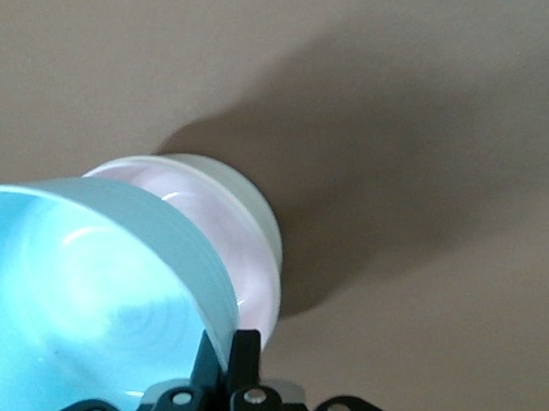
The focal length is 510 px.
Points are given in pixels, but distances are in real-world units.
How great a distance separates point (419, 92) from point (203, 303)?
0.498ft

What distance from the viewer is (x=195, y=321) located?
18.5 cm

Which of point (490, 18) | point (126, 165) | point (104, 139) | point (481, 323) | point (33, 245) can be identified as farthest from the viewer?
point (104, 139)

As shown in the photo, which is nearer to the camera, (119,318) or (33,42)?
(119,318)

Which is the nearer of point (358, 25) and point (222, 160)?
point (358, 25)

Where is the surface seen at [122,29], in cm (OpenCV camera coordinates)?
(-8.1, -9.4, 26.2)

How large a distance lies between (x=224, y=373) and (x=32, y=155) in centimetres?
22.4

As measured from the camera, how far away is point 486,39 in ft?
0.715

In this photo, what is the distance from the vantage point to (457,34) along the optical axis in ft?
0.723

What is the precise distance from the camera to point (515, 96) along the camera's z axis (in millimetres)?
223

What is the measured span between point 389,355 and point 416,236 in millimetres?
74

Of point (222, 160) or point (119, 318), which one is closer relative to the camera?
point (119, 318)

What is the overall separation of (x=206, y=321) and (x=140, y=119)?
0.557 ft

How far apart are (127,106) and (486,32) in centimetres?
18.5

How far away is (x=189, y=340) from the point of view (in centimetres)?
18.7

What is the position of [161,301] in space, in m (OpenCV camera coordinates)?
(-0.041, 0.034, 0.184)

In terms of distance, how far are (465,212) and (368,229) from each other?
0.158 ft

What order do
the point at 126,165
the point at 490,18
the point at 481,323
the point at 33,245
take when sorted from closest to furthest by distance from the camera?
the point at 33,245 → the point at 490,18 → the point at 126,165 → the point at 481,323

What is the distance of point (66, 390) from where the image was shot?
18.7 centimetres

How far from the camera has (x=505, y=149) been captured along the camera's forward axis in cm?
23.2

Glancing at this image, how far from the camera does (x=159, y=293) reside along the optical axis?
0.182 m

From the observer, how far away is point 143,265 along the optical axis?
0.586ft

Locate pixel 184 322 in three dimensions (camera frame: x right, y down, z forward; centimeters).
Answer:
(-3.3, 4.2, 18.6)
